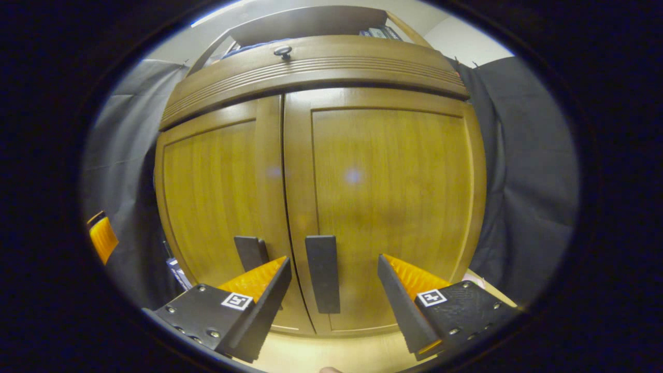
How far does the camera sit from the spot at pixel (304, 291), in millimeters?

approximately 199 mm

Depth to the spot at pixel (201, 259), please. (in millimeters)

approximately 197 mm

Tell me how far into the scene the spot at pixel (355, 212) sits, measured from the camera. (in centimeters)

approximately 18.2 cm

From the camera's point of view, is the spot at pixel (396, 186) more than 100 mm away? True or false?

true

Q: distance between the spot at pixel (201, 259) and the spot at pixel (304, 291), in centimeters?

approximately 18.8 cm

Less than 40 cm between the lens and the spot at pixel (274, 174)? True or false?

true

